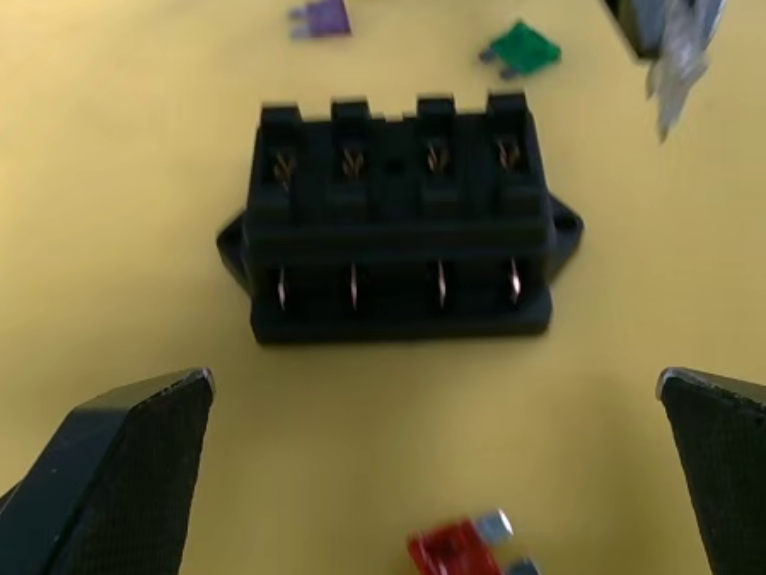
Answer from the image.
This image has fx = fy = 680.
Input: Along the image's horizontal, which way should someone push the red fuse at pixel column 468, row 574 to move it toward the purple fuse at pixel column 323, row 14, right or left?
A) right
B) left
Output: B
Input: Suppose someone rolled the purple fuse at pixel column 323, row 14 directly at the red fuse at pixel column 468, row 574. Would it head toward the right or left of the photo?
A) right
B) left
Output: A
